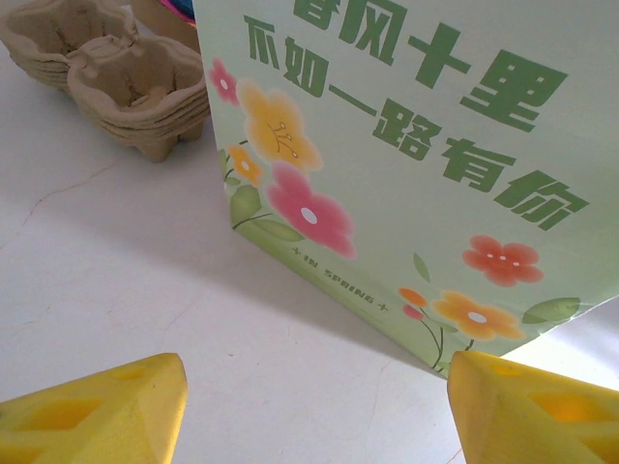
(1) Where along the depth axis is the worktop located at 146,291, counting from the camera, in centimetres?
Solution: From the lens, the worktop located at 146,291 is about 28.3 cm away.
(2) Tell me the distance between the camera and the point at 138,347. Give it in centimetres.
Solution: The distance between the lens and the point at 138,347 is 26.0 cm.
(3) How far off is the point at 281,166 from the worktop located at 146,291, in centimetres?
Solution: Between the worktop located at 146,291 and the point at 281,166, the distance is 15.6 cm.
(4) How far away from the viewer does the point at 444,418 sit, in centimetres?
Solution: The camera's distance to the point at 444,418 comes out to 25.1 cm.
